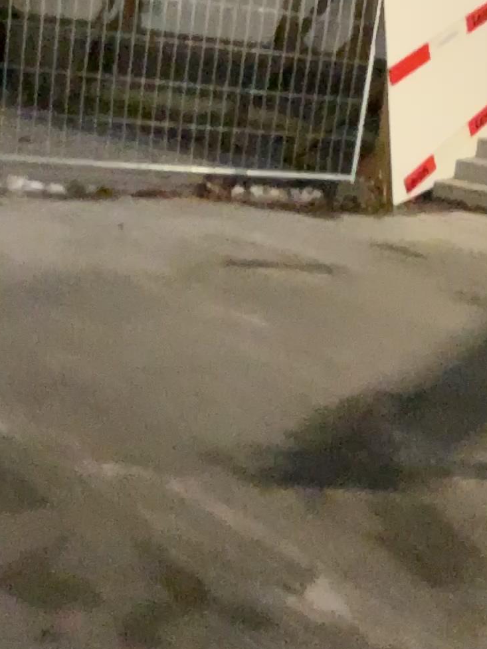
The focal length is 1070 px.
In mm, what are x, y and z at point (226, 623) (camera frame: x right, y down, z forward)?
(-42, 703, 2571)

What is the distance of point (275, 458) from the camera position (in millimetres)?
3454

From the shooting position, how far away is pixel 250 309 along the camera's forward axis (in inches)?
188

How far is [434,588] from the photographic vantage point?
9.09 feet

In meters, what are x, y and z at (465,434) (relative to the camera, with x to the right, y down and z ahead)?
(0.77, 0.38, 3.73)

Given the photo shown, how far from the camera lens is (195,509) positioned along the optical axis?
10.2ft

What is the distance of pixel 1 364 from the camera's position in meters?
4.06

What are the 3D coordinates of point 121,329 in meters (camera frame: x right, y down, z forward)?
(-0.51, 0.02, 4.46)

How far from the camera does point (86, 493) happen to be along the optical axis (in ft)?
10.4

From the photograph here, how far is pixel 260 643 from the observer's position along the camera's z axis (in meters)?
2.51

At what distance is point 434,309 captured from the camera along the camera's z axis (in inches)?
196

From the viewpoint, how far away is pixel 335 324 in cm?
468
